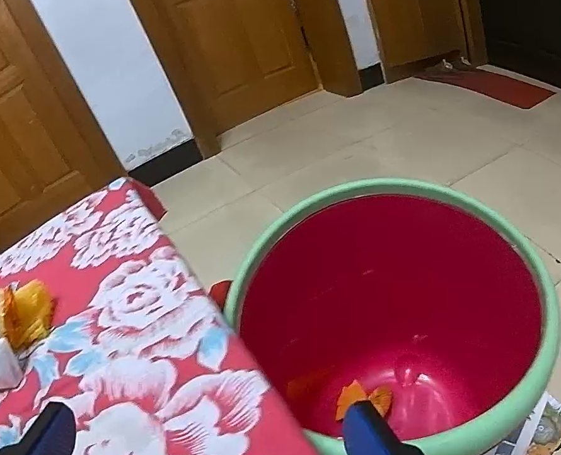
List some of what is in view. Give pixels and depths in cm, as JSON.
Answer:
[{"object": "red basin", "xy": [396, 306], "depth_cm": 41.0}]

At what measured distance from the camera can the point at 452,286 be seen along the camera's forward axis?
0.356 meters

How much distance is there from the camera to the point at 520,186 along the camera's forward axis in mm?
1144

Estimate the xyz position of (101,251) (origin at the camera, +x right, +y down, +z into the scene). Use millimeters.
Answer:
(-169, 19, 340)

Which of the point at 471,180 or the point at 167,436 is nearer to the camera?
the point at 167,436

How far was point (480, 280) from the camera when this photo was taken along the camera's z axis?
1.033 ft

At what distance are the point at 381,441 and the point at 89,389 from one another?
7.73 inches

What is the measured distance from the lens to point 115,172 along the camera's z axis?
166.8 cm

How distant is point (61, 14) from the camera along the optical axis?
4.092 ft

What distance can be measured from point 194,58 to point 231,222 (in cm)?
101.2

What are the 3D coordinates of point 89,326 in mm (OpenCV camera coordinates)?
(-141, 71, 255)

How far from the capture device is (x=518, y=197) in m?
1.106

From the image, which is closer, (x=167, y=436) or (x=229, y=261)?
(x=167, y=436)

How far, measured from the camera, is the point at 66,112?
1.567m

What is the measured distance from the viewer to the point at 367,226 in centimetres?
35.7

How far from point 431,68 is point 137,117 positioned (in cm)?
176.7

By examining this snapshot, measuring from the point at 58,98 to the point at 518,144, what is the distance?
1985 millimetres

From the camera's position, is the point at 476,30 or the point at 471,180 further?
the point at 476,30
